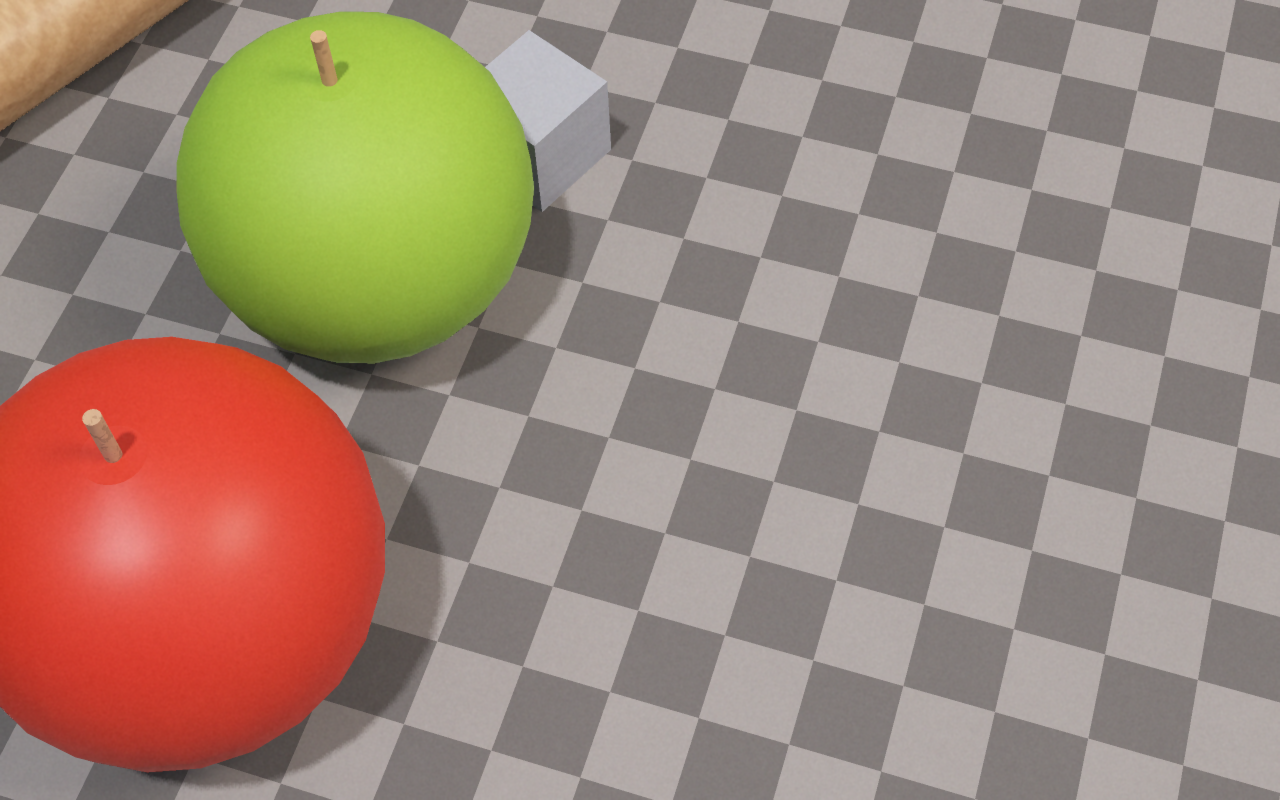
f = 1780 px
Q1. what depth is the cube at [554, 113] at
(Unit: meters) No need to be exact. Number only.
A1. 0.32

Q2. Find the depth of pixel [241, 277]. (Unit: meters) No need to be exact. Number only.
A2. 0.29

Q3. Estimate depth: pixel [127, 188]. (Unit: meters) No need to be exact. Number only.
A3. 0.34

Q4. Pick the nearer of pixel [205, 152] and pixel [10, 19].
A4. pixel [205, 152]

Q5. How much larger is the depth of pixel [548, 159] than that of pixel [5, 690] in meters? No need to be exact. Number only.
A5. 0.08

Q6. Along the viewing direction, how far away is pixel [935, 494] in meters? No need to be exact. Number only.
A6. 0.30

Q7. how far apart the cube at [554, 113] and pixel [241, 277]
(Unit: meters) No need to be exact. Number only.
A7. 0.07

